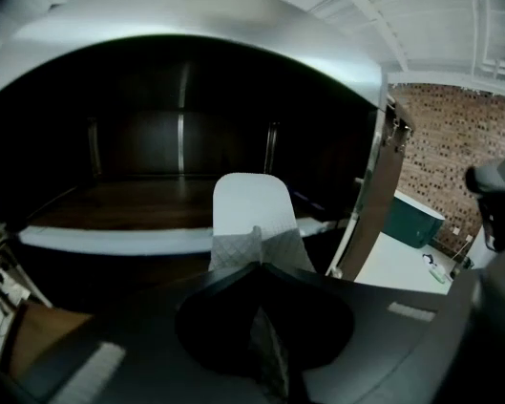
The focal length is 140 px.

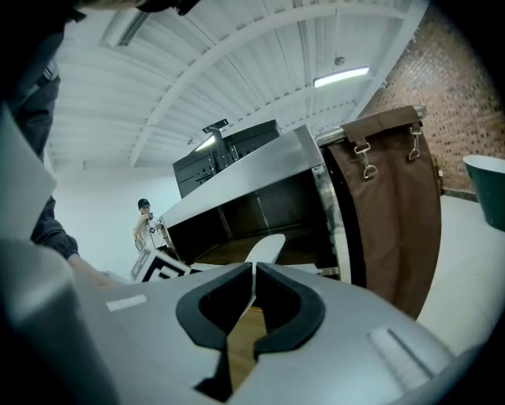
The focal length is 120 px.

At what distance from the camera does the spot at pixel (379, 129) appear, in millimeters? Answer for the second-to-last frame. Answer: The spot at pixel (379, 129) has a depth from the camera of 177 mm.
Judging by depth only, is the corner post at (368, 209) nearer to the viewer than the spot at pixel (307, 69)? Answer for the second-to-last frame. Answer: no
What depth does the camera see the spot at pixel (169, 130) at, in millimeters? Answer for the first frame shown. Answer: The spot at pixel (169, 130) is at a depth of 446 mm.
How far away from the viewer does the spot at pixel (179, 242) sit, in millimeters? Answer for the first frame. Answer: Relative to the camera, the spot at pixel (179, 242) sits at a depth of 208 mm.
